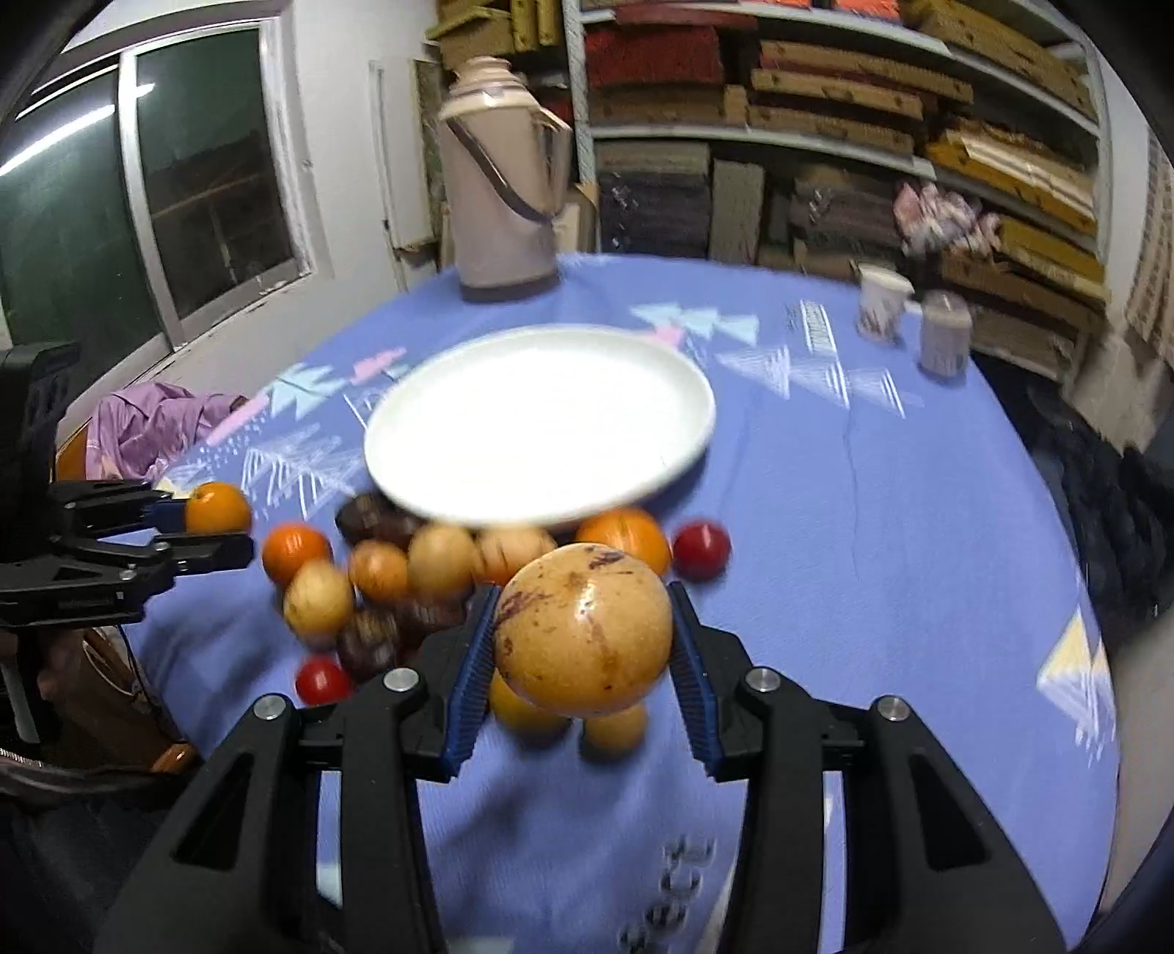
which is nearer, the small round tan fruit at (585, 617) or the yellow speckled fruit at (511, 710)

Pretty sure it's the small round tan fruit.

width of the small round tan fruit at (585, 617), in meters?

I'd estimate 0.040 m.

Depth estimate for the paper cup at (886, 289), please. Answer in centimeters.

41.0 cm.

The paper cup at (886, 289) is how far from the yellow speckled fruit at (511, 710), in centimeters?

Approximately 56.6 cm.

